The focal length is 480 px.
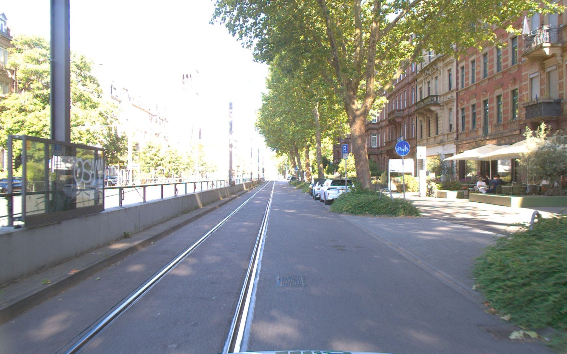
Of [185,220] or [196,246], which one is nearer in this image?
[196,246]

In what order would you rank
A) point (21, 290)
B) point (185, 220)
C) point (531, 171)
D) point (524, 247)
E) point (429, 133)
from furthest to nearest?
point (429, 133) > point (531, 171) > point (185, 220) > point (524, 247) > point (21, 290)

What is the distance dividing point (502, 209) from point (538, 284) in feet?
48.0

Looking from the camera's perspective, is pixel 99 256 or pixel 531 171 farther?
pixel 531 171

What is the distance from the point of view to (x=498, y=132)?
3495cm

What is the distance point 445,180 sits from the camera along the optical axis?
38435mm

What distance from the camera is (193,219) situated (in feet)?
53.9

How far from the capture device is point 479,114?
38.4 m

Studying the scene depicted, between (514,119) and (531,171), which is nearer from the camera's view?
(531,171)

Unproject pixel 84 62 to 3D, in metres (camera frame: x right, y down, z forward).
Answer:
(-23.08, -12.01, 54.03)

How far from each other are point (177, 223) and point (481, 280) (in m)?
9.20

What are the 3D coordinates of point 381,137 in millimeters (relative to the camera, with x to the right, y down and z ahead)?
(14379, -5316, 73298)

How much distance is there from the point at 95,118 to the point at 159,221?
43.6m

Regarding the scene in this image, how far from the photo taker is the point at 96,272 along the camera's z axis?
744cm

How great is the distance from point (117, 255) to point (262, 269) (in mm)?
2680

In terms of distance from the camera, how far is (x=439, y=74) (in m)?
47.0

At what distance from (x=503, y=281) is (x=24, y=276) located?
623 centimetres

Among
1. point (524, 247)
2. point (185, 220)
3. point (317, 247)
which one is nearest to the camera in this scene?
point (524, 247)

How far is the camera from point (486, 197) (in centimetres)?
2315

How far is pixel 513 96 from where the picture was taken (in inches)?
1310

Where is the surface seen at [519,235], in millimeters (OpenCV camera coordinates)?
(3466, 875, 7130)

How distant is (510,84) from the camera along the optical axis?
3338 centimetres

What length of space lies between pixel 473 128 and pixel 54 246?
123 feet
